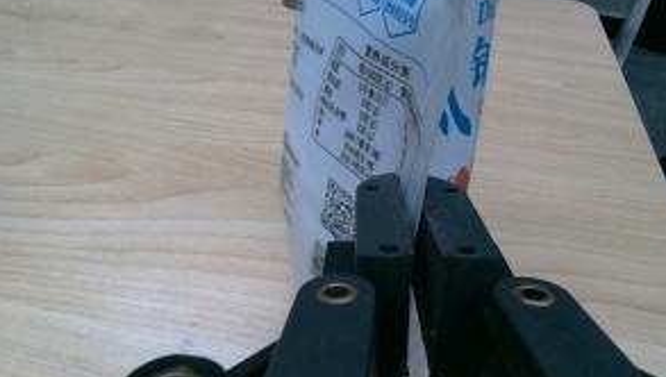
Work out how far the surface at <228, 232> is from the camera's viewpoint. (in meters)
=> 0.223 m
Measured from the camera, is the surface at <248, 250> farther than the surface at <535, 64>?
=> no
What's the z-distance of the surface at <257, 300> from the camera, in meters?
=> 0.196 m
